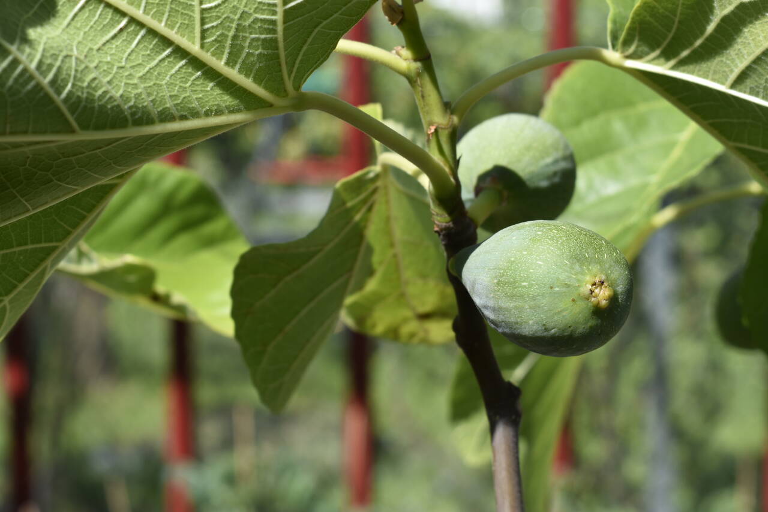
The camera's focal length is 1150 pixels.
Query: How wide does the hand have to open to take the unripe fig near (548,286)?
Result: It's about 3 cm across.
Query: Give me the depth of the leaf stalk near (373,55).
Result: About 33 cm from the camera.
Query: If you stretched a string from the leaf stalk near (373,55) straight to the unripe fig near (548,286), how long would it be?
Result: Around 9 cm.
